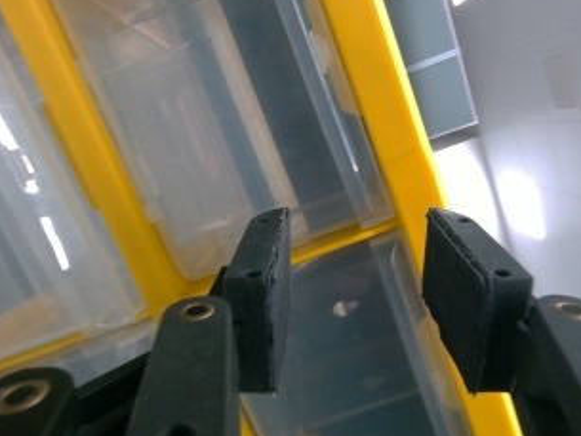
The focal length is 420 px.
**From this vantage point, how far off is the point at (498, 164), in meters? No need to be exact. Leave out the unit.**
2.84

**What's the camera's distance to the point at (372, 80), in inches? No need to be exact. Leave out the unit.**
5

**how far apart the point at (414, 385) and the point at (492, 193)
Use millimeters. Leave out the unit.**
3151

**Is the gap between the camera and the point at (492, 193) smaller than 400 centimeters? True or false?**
true

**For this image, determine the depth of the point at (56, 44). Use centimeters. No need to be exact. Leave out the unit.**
14

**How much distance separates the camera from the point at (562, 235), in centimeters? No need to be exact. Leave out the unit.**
241

